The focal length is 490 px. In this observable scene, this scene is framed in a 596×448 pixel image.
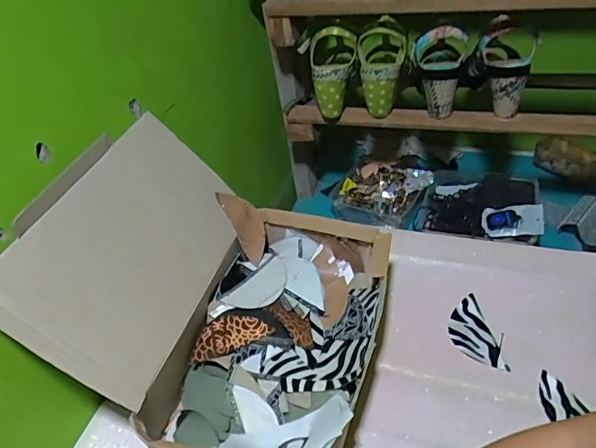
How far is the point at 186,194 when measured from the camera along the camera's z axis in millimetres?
624

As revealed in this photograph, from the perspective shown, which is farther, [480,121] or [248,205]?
[480,121]

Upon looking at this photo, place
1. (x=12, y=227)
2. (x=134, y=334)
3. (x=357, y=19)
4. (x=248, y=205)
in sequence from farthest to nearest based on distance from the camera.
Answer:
1. (x=357, y=19)
2. (x=248, y=205)
3. (x=134, y=334)
4. (x=12, y=227)

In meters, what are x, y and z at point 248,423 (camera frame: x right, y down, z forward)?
(-0.053, 0.213, 0.521)

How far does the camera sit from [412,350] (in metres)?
0.614

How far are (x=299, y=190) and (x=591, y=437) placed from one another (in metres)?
0.804

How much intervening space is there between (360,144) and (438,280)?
570 mm

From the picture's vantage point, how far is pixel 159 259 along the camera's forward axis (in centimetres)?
58.3

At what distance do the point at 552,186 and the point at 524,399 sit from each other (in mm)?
547

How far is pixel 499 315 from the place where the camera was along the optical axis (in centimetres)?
62.6

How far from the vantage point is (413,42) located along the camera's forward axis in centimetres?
77.0

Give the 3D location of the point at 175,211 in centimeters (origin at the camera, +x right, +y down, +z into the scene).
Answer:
(-15.4, -1.6, 61.2)

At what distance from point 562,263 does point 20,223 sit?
65.1 centimetres

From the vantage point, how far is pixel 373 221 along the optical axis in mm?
916

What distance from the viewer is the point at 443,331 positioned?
62.9 centimetres

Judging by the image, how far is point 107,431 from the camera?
1.904ft

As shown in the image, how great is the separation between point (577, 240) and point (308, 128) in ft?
1.691

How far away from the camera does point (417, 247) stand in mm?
721

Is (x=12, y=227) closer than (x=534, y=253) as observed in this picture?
Yes

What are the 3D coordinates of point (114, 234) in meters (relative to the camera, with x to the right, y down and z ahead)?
(-0.209, 0.012, 0.555)

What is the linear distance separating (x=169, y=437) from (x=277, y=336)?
16.6 cm

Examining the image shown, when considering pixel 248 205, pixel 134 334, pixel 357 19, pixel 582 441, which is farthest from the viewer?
pixel 357 19
